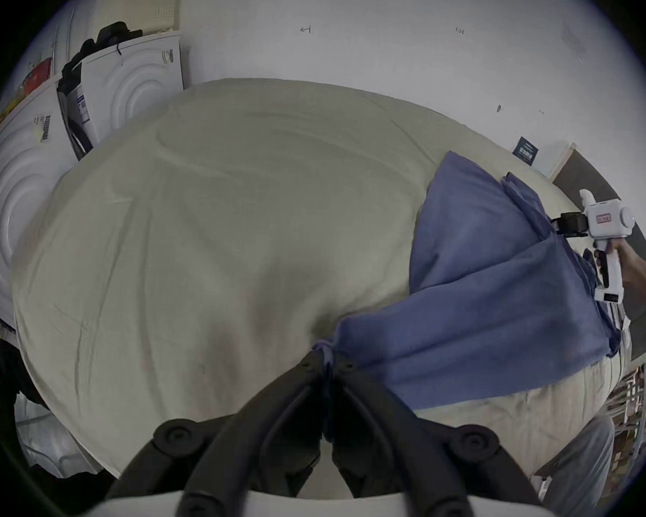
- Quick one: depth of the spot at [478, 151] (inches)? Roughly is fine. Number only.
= 17
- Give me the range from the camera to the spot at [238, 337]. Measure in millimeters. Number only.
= 114
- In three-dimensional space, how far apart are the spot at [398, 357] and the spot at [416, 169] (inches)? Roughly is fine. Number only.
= 10
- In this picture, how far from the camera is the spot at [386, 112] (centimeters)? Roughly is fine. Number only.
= 44
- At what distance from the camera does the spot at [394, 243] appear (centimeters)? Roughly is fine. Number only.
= 17
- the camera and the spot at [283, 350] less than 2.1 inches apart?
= No.
